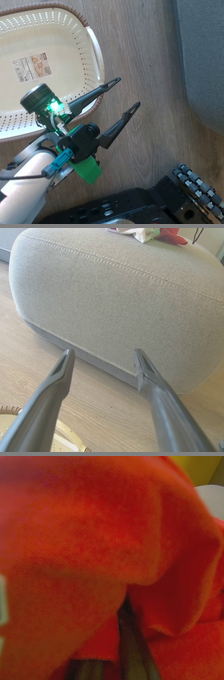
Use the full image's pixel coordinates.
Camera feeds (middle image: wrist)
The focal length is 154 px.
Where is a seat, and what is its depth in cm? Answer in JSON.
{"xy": [112, 306], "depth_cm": 30.3}
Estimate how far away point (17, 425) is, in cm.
5.6
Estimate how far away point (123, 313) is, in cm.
30.0
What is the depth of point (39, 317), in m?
0.420
